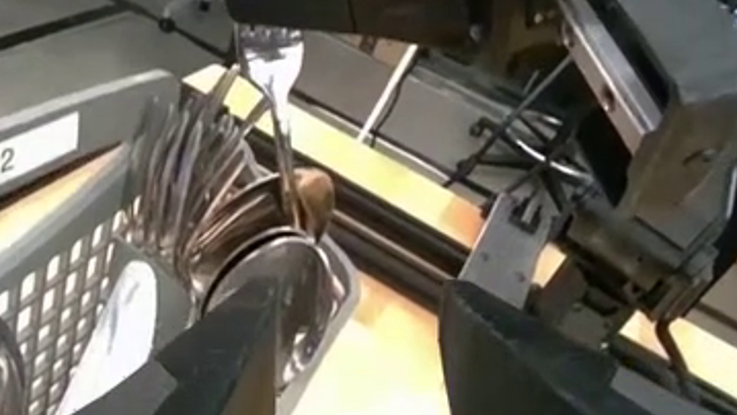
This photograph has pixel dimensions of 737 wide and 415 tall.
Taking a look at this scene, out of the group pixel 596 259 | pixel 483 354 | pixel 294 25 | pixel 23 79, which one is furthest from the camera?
pixel 23 79

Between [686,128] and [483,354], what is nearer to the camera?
[483,354]

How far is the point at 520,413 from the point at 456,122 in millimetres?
2909

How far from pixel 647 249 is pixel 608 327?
2.89 inches

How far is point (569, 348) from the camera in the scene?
0.271 feet

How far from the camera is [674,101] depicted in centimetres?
15.0

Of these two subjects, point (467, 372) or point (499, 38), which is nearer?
point (467, 372)

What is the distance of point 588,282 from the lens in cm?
47.0

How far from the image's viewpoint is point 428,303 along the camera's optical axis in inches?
19.94

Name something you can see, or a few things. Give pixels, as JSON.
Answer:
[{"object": "fork", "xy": [274, 97]}]

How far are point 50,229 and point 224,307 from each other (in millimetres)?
148

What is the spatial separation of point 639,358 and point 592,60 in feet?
1.326

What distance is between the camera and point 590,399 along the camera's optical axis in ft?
0.227

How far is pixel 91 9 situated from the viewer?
102.13 inches

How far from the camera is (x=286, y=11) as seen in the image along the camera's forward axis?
0.618 ft

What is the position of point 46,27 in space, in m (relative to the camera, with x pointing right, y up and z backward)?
(-1.216, 0.680, -2.354)

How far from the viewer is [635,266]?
1.450 ft

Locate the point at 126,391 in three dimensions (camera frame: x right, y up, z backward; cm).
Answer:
(-2.5, -1.9, -6.5)
